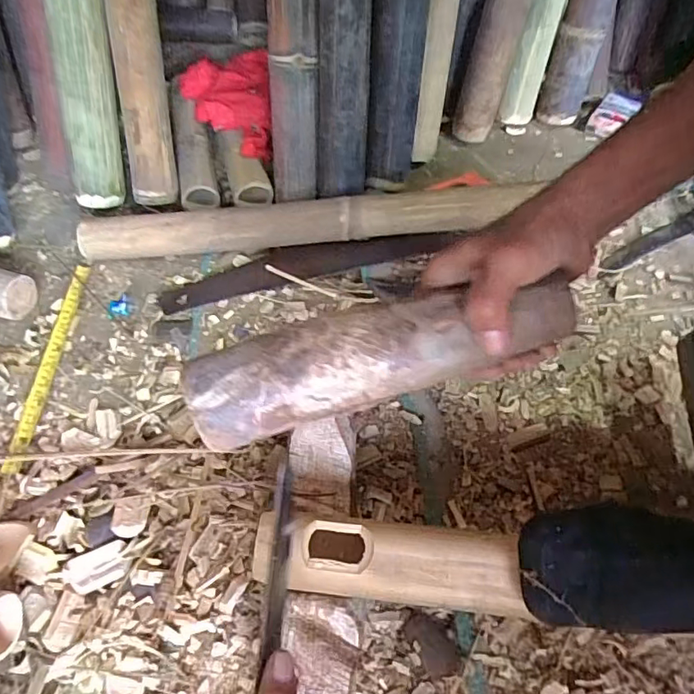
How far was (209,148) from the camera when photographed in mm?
818

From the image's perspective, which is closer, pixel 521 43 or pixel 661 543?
pixel 661 543

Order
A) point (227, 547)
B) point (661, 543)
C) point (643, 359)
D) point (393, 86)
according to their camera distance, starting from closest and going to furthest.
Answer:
point (661, 543) → point (227, 547) → point (643, 359) → point (393, 86)

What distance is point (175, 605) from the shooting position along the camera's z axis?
1.616 feet

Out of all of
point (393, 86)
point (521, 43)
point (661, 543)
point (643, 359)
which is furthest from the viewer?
point (521, 43)

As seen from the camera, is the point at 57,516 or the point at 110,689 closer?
the point at 110,689

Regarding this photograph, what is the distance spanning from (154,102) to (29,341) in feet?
1.13

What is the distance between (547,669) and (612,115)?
78.8cm

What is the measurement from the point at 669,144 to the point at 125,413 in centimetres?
56.7

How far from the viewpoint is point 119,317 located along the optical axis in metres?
0.69

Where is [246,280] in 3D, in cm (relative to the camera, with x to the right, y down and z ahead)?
(-13.4, -8.7, 71.1)

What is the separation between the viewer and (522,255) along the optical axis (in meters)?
0.33

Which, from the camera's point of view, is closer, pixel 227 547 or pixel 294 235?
pixel 227 547

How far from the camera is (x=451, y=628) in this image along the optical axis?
48.8 centimetres

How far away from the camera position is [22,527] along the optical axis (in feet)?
1.71

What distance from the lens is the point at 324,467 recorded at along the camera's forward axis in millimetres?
531

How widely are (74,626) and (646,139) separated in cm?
59.8

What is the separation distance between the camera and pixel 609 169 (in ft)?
1.11

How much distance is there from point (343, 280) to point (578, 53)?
19.62 inches

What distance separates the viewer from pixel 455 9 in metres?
0.73

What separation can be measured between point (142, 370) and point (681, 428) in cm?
62.0

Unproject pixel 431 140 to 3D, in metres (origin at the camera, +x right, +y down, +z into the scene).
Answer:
(0.129, -0.317, 0.844)

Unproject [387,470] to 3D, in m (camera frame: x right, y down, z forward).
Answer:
(0.043, 0.134, 0.582)
